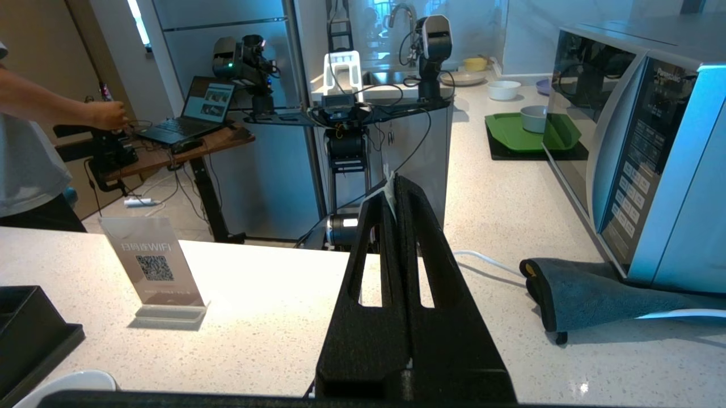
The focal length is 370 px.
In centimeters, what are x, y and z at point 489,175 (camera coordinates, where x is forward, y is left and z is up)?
(79.6, -27.0, 6.3)

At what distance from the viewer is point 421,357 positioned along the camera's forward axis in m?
0.070

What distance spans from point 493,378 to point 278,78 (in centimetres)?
145.6

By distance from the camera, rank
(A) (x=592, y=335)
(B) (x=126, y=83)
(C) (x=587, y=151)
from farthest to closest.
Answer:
(B) (x=126, y=83) > (C) (x=587, y=151) > (A) (x=592, y=335)

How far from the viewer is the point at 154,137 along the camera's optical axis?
4.404ft

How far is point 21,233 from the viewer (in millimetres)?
752

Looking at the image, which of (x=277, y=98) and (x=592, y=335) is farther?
(x=277, y=98)

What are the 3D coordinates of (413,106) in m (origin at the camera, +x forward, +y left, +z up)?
(1.311, -0.172, 0.353)

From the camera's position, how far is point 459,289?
0.284ft

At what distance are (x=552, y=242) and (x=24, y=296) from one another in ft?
2.388

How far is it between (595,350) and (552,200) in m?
0.338

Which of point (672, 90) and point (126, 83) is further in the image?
point (126, 83)

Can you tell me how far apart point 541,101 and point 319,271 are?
102.2 cm

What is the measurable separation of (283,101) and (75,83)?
175.8cm

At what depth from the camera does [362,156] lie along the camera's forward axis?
1.321m

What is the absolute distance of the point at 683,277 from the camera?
1.443ft

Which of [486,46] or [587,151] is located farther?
[486,46]

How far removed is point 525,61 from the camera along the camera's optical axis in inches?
55.83

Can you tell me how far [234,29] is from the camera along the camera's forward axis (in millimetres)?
1500

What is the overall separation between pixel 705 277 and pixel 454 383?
0.542 metres

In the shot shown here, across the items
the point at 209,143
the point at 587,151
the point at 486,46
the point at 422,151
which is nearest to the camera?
the point at 587,151

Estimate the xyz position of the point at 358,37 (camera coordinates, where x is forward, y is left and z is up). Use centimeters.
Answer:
(182.1, 3.4, 83.4)

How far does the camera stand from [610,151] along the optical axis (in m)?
0.497
